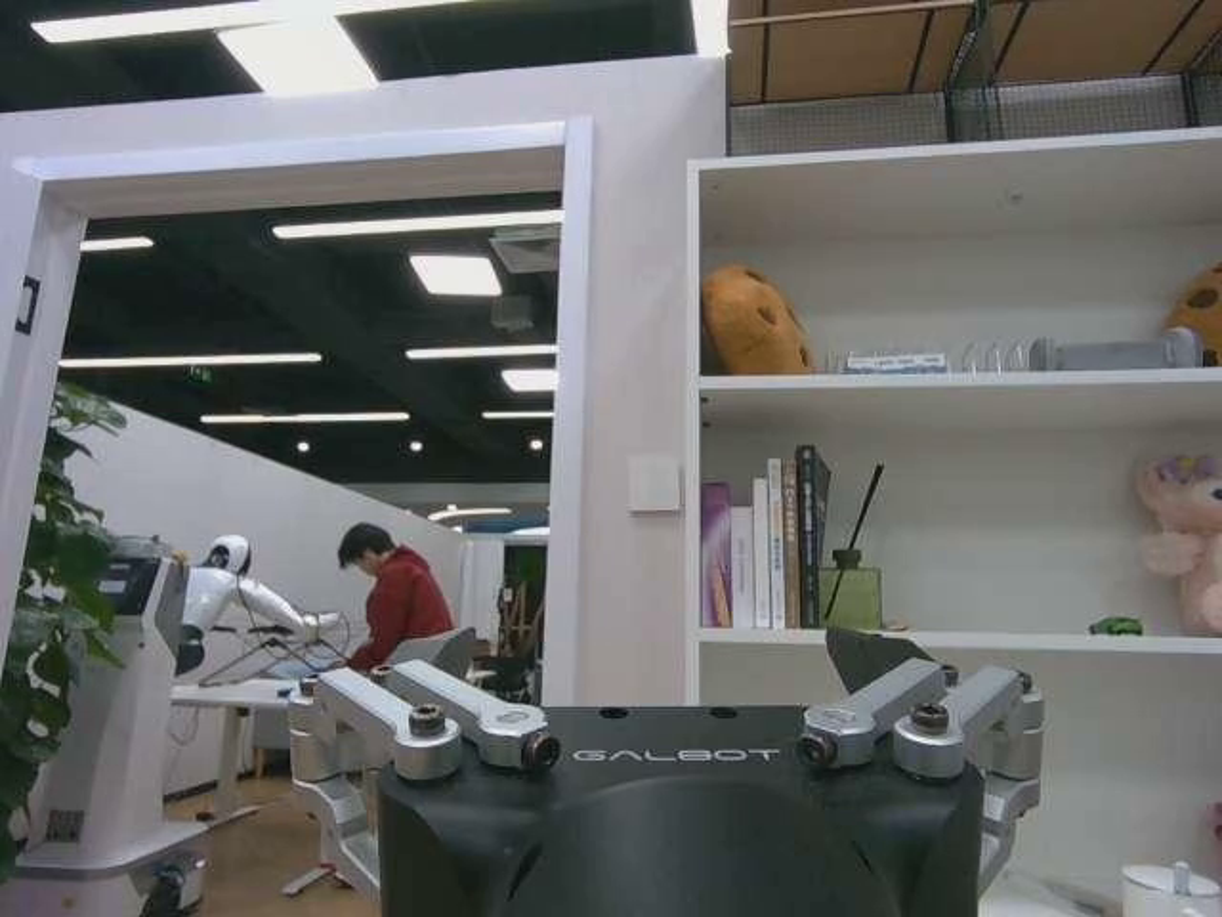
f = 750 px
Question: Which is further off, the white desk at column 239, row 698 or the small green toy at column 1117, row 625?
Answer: the white desk

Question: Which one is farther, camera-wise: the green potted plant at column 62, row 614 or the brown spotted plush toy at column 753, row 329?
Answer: the green potted plant

